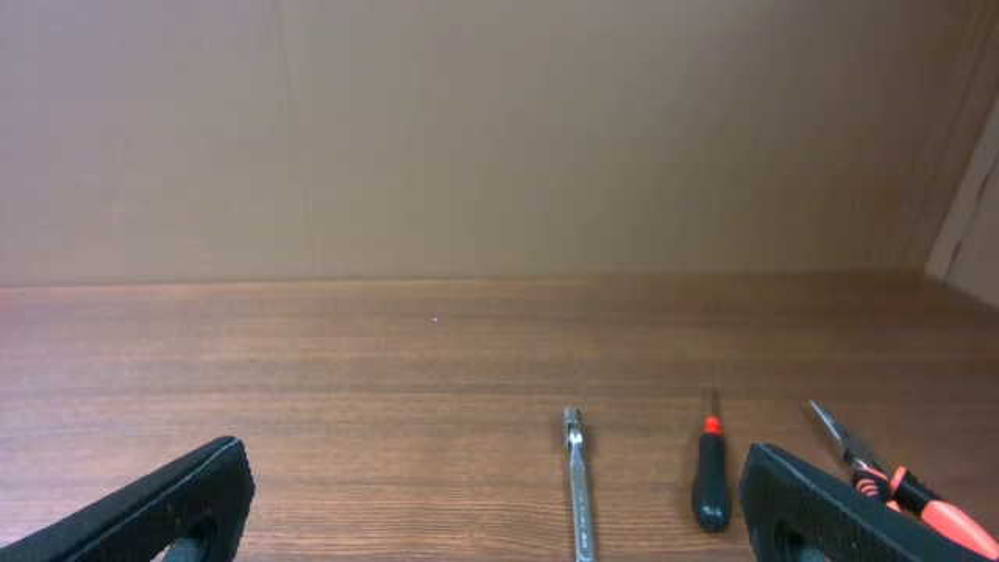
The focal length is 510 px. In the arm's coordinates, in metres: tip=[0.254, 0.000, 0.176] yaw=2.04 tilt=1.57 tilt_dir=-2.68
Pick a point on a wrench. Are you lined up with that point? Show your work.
Wrench: at (579, 476)
Where the gripper would land if it went straight down: below the picture
Offset right in the picture ≈ 0.052 m
Offset up in the picture ≈ 0.176 m
Picture right, in the arm's axes = (cos(yaw), sin(yaw)) = (cos(2.04), sin(2.04)) = (-0.452, 0.892)
Picture up, in the arm's axes = (-sin(yaw), cos(yaw)) = (-0.892, -0.452)
Move = offset right × picture right + offset up × picture up = 0.052 × (-0.452, 0.892) + 0.176 × (-0.892, -0.452) = (-0.180, -0.033) m
Goal = tip + move = (0.254, 0.000) + (-0.180, -0.033) = (0.074, -0.033) m
Distance to move = √((-0.180)² + (-0.033)²) = 0.183 m
Lined up (within 0.02 m)? 0.183 ≥ 0.02, so no
